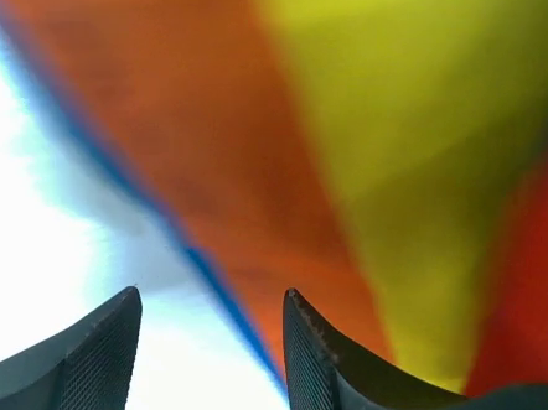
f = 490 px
Comparing how far point (x=1, y=186) and point (x=151, y=372) are from the camera, the farther is point (x=151, y=372).
The camera is separated from point (x=128, y=343) by 0.124 metres.
Of point (x=492, y=37) and point (x=174, y=359), the camera is farther from point (x=174, y=359).
The distance separating point (x=128, y=343) and point (x=1, y=186) is roughly 0.064 metres.
The photo places point (x=254, y=227) at a depth of 0.169 metres.
